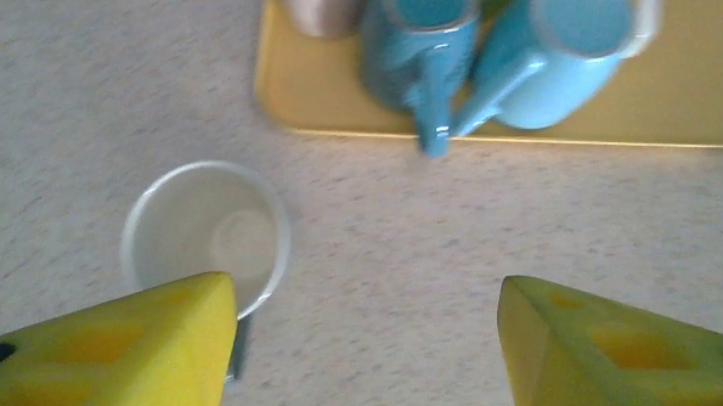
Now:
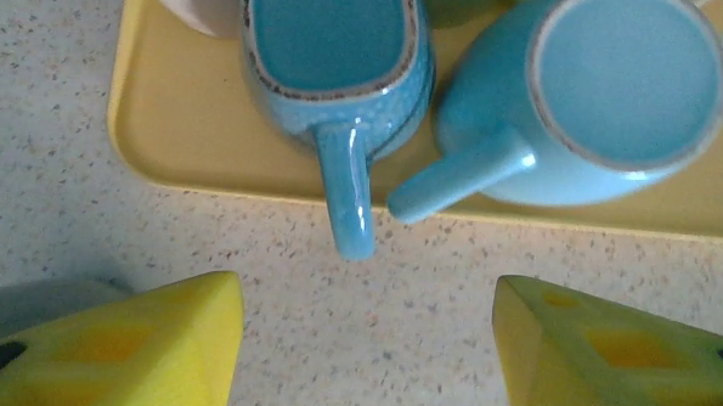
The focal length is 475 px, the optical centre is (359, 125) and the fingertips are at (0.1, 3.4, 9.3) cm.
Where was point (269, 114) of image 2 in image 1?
[386, 59]
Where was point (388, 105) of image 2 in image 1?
[458, 38]
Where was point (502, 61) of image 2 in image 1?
[515, 16]
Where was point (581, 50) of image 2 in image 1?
[562, 0]
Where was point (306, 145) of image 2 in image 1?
[406, 75]
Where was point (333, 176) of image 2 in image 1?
[426, 88]
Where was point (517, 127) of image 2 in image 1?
[529, 44]
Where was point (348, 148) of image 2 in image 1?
[437, 68]
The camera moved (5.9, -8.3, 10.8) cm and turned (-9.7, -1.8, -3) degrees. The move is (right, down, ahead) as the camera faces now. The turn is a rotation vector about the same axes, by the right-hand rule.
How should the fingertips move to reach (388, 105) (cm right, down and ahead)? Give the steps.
In image 1: (458, 38)
Lens distortion: small
Corrected for the turn = (458, 38) rotated by (9.7, 1.8, 3) degrees = (486, -43)
Parallax in y = -43 - 105 = -148 px
Pixels from centre = -43 - 125 = -168 px
Depth = (focal length * move down - pixels from centre * move ahead) / parallax = (475 * (-8.3) - (-168) * 10.8) / (-148) = (-3942.5 - (-1814.4)) / (-148) = -2128.1 / (-148) = 14.4 cm
Right of the camera = (x - centre x) * depth / focal length = (388 - 359) * 14.4 / 475 = 0.9 cm
Down from the camera = (y - centre y) * depth / focal length = (105 - 125) * 14.4 / 475 = -0.6 cm
Offset = (right, down, depth) - fingertips = (0.9, -0.6, 14.4) - (0.1, 3.4, 9.3) = (0.8, -4.0, 5.1) cm
Between the fingers? no
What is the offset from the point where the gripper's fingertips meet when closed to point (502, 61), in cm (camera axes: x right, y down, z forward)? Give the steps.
In image 1: (515, 16)
Lens distortion: small
Corrected for the turn = (515, 16) rotated by (9.7, 1.8, 3) degrees = (549, -65)
Parallax in y = -65 - 61 = -126 px
Pixels from centre = -65 - 125 = -190 px
Depth = (focal length * move down - pixels from centre * move ahead) / parallax = (475 * (-8.3) - (-190) * 10.8) / (-126) = (-3942.5 - (-2052)) / (-126) = -1890.5 / (-126) = 15.0 cm
Right of the camera = (x - centre x) * depth / focal length = (502 - 359) * 15.0 / 475 = 4.5 cm
Down from the camera = (y - centre y) * depth / focal length = (61 - 125) * 15.0 / 475 = -2.0 cm
Offset = (right, down, depth) - fingertips = (4.5, -2.0, 15.0) - (0.1, 3.4, 9.3) = (4.4, -5.4, 5.7) cm
Between the fingers? no
